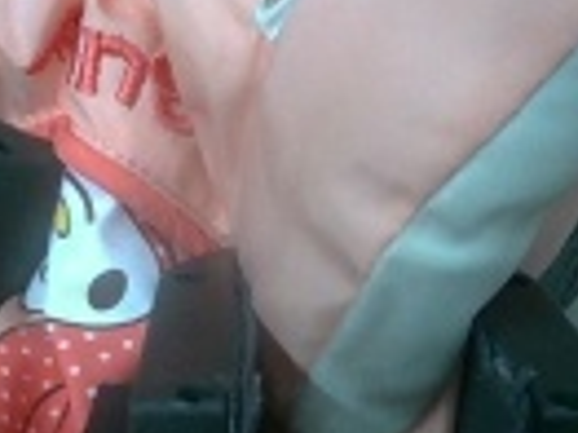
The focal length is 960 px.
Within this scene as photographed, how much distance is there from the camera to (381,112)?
7.3cm

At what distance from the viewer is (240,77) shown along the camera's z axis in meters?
0.08

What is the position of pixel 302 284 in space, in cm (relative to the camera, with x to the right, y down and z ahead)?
(0.1, 0.6, 8.1)

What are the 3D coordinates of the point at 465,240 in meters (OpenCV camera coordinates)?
(0.013, 0.002, 0.074)

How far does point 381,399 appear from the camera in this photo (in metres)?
0.08

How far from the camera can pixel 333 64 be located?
76 millimetres

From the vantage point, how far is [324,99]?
77 millimetres

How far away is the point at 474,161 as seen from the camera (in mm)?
69

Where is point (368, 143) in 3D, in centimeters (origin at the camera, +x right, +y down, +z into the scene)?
(0.6, -0.5, 7.4)

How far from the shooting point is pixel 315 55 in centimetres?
7.7

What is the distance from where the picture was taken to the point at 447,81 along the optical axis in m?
0.07

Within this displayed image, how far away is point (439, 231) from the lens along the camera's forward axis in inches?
2.87
